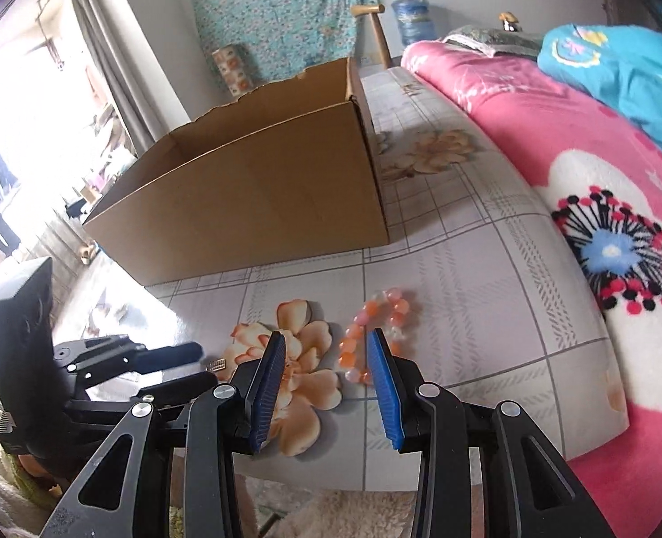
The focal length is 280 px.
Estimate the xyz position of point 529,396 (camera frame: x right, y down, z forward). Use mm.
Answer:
(95, 60, 96)

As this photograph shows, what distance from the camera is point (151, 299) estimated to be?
0.269 metres

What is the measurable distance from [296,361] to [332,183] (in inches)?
4.55

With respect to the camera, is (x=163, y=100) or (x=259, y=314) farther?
(x=163, y=100)

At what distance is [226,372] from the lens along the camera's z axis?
181 millimetres

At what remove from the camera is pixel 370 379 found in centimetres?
14.4

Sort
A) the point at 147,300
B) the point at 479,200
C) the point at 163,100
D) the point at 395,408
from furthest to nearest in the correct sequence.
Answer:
the point at 163,100 > the point at 147,300 > the point at 479,200 > the point at 395,408

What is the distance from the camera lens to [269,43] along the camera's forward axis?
149.9 cm

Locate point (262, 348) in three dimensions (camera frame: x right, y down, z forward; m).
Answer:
(-0.049, 0.056, 0.185)

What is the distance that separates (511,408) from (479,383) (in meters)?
0.060

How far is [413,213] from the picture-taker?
0.700 feet

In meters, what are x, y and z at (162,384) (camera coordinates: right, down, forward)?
(-0.107, 0.073, 0.140)

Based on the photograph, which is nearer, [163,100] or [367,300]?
[367,300]

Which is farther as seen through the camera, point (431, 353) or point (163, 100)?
point (163, 100)

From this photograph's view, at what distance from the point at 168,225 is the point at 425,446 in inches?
9.01

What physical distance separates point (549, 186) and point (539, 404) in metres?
0.178

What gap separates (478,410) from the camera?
0.070m

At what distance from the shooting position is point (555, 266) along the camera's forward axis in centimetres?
12.5

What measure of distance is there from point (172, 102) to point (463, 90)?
1.842 m

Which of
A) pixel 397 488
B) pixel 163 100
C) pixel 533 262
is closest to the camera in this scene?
pixel 397 488

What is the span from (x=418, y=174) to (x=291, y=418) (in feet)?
0.745

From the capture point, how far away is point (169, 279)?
26.9cm

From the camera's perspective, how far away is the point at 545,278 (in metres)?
0.123
